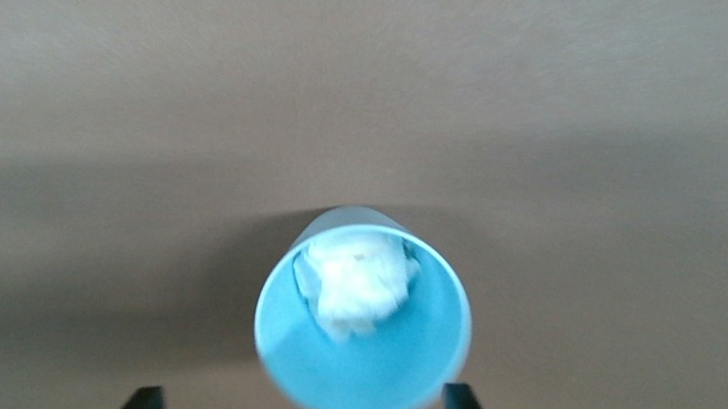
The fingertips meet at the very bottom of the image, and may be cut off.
remaining TCP advance to the blue cup (m) = 0.039
the blue cup lateral offset from the fingertips (m) = right: 0.026
